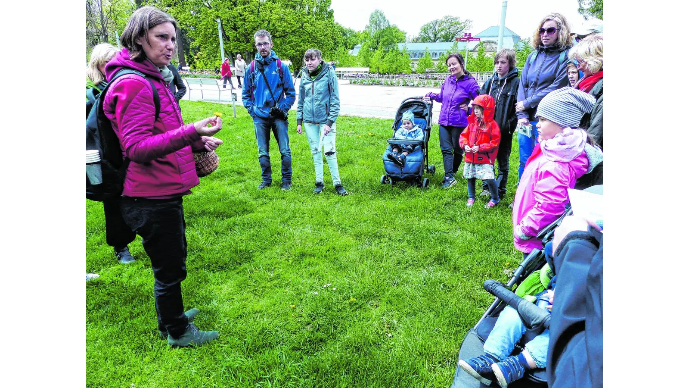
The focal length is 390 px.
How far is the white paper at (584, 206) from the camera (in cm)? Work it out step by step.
Edges: (570, 203), (604, 203)
Actual span ≈ 12.4 cm
Apparent span = 604 − 570 = 34 px
Distance from the camera = focal length × actual span ÷ apparent span = 390 × 12.4 ÷ 34 = 142.2 cm
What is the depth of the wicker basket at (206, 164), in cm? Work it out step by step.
Edges: (205, 151), (205, 176)
Actual span ≈ 17.6 cm
Apparent span = 176 − 151 = 25 px
Distance from the camera = focal length × actual span ÷ apparent span = 390 × 17.6 ÷ 25 = 274.6 cm
